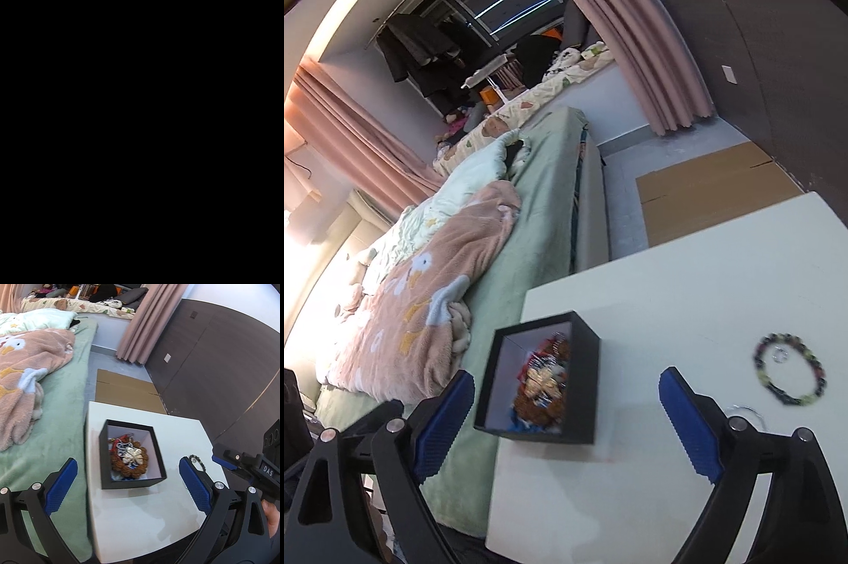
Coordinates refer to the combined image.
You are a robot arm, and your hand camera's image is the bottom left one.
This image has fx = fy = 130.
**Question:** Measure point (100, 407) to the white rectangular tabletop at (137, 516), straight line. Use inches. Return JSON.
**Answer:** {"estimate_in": 10.8}

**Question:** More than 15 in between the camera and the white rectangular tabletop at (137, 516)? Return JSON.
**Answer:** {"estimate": false}

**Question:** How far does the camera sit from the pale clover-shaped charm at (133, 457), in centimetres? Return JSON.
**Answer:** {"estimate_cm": 24.7}

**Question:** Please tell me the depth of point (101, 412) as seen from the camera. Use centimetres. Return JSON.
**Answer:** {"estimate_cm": 32.5}

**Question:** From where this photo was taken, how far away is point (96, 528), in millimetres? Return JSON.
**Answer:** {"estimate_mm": 159}

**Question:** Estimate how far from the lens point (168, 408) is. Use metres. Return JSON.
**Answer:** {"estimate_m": 1.290}

